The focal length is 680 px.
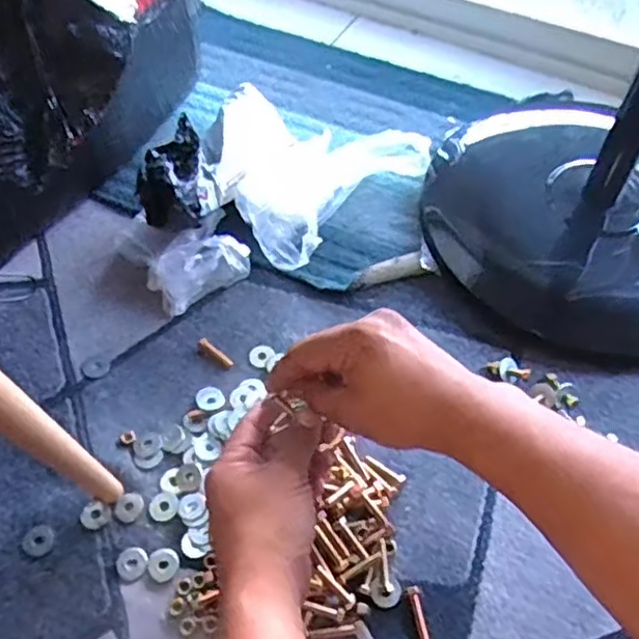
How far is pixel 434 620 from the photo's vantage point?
526 millimetres

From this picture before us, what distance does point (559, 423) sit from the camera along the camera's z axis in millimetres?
404

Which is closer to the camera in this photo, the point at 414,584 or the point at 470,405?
the point at 470,405

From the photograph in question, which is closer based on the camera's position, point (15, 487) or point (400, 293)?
point (15, 487)

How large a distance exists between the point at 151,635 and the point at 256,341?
274mm

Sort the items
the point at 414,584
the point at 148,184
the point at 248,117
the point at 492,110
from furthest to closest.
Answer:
the point at 492,110
the point at 248,117
the point at 148,184
the point at 414,584

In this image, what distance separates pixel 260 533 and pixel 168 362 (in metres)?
0.289

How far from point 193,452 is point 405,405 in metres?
0.251

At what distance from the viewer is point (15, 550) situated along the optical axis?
0.557 meters

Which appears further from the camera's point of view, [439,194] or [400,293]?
[439,194]

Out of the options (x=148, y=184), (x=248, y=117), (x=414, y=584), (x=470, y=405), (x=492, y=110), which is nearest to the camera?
(x=470, y=405)

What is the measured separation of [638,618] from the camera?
33.8cm

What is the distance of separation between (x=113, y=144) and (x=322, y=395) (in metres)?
0.442

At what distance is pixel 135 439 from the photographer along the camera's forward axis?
2.004 feet

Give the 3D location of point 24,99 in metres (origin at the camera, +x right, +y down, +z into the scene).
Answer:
(-0.233, -0.174, 0.538)

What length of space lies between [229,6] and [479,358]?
2.321ft

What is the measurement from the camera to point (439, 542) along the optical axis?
561 millimetres

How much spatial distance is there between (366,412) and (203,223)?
350 mm

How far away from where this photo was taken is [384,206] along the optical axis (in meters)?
0.765

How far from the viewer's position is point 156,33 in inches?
28.65

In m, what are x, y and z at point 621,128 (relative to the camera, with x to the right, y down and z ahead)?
(0.282, -0.178, 0.635)

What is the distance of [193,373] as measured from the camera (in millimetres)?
650

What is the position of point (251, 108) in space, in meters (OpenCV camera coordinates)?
(-0.075, -0.232, 0.751)
